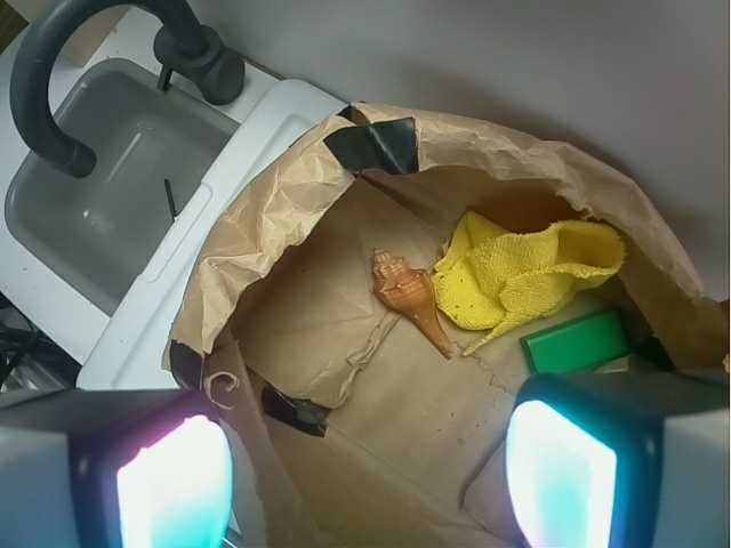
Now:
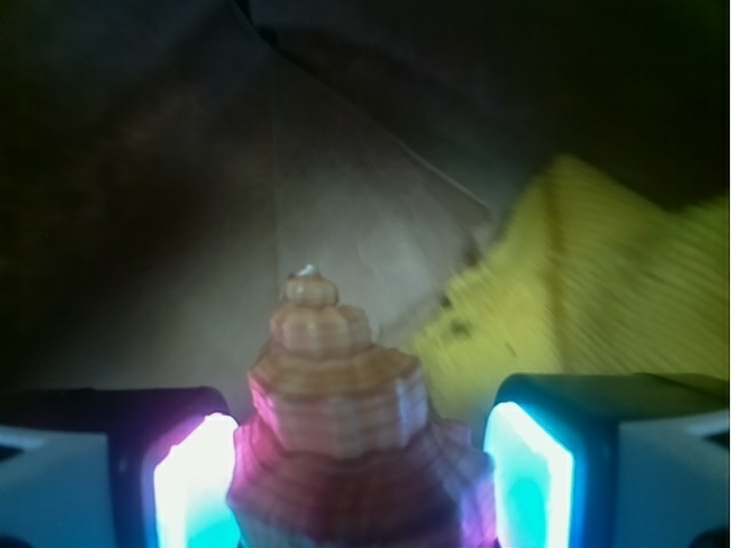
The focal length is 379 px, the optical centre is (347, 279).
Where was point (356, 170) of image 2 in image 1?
[392, 221]
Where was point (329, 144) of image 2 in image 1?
[380, 211]
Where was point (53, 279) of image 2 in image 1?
[262, 280]
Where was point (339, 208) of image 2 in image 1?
[388, 237]
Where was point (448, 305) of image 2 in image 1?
[434, 271]
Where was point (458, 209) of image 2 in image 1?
[434, 234]
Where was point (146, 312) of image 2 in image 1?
[311, 289]
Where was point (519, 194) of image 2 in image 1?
[456, 227]
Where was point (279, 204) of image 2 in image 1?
[362, 238]
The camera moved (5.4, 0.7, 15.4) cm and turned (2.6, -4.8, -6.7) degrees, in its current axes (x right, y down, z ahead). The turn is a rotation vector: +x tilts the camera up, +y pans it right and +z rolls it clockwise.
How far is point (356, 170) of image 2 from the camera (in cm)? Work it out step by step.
In image 1: (392, 221)
Lens distortion: small
Corrected for the turn = (392, 221) rotated by (-2.6, 4.8, 6.7) degrees = (430, 245)
Parallax in y = 245 - 170 = 75 px
Pixels from centre = 245 - 279 = -34 px
Depth = (focal length · move down - pixels from centre · move ahead) / parallax = (379 · 0.7 - (-34) · 15.4) / 75 = (265.3 - (-523.6)) / 75 = 788.9 / 75 = 10.5 cm
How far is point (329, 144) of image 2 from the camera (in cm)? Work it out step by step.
In image 1: (380, 211)
Lens distortion: small
Corrected for the turn = (380, 211) rotated by (-2.6, 4.8, 6.7) degrees = (419, 234)
Parallax in x = 419 - 329 = 90 px
Pixels from centre = 419 - 347 = 72 px
Depth = (focal length · move right - pixels from centre · move ahead) / parallax = (379 · 5.4 - 72 · 15.4) / 90 = (2046.6 - 1108.8) / 90 = 937.8 / 90 = 10.4 cm
